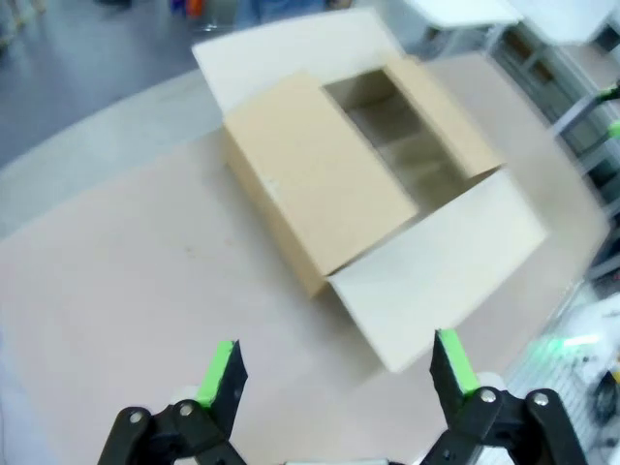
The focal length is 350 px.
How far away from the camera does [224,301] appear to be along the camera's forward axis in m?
0.446

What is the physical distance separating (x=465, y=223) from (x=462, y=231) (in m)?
0.014

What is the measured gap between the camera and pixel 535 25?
1.164 metres

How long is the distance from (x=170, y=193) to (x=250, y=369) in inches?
10.81

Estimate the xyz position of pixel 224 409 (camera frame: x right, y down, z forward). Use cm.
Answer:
(-2.9, 5.7, 10.6)

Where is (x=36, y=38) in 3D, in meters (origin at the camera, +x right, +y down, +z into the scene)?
(-1.911, -1.392, 1.615)

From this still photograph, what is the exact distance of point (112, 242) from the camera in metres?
0.445

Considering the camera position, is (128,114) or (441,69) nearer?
(441,69)

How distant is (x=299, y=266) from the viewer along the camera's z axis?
44.5 cm

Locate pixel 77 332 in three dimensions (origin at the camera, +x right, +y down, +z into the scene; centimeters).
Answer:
(-31.0, 12.7, 38.7)

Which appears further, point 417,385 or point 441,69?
point 441,69

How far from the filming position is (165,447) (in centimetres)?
8.5

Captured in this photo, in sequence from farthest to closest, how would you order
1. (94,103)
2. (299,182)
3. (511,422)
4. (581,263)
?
(94,103) > (581,263) > (299,182) > (511,422)

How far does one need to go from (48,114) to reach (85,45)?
586 mm

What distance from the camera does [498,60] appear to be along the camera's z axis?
89.40 inches

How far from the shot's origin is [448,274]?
0.415 meters

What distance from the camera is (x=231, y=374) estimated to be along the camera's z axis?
11.9 cm

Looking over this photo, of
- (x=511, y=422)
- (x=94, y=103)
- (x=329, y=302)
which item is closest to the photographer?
(x=511, y=422)

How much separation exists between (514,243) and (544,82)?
2.863 m

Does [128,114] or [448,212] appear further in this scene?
[128,114]

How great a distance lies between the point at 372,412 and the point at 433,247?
23.3cm

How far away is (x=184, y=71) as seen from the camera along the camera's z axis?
5.436 ft

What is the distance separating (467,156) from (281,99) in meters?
0.262
